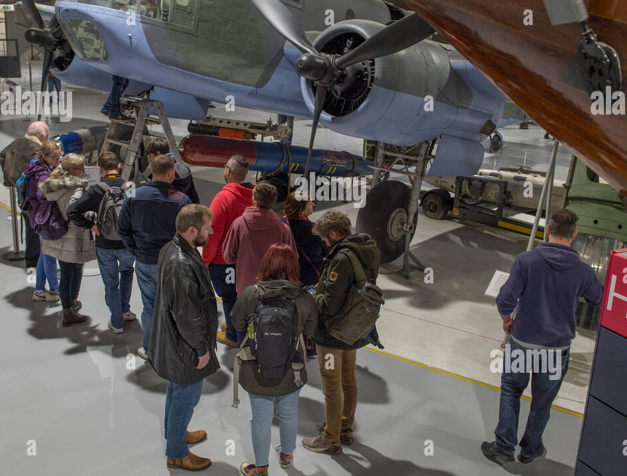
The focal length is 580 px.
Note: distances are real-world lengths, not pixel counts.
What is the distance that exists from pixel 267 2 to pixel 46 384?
15.0ft

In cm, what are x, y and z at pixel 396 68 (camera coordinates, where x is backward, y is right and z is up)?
(-687, 100, 204)

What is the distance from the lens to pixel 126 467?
14.4ft

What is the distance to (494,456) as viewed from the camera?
15.1ft

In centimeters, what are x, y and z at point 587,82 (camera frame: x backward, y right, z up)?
(-183, 89, 50)

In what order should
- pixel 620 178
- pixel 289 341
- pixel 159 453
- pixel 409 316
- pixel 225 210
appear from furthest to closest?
1. pixel 409 316
2. pixel 225 210
3. pixel 159 453
4. pixel 289 341
5. pixel 620 178

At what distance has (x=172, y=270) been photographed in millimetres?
3956

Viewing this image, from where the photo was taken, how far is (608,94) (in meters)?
1.77

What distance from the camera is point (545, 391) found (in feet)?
14.4

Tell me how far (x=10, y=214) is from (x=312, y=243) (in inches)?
268

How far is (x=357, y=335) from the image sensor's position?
169 inches

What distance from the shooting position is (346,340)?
4.28 metres

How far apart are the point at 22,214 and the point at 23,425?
331 centimetres

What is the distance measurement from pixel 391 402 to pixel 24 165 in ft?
18.3

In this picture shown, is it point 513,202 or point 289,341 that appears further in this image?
point 513,202

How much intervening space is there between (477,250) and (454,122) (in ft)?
8.52

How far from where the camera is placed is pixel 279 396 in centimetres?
398

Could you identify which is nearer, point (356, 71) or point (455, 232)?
point (356, 71)

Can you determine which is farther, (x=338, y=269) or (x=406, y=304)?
(x=406, y=304)

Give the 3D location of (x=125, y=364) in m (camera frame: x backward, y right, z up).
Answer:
(-5.75, -1.84, -1.24)

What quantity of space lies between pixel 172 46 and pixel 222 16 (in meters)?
0.98

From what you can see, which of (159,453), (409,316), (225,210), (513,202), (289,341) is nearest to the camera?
(289,341)

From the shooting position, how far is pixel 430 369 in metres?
5.88
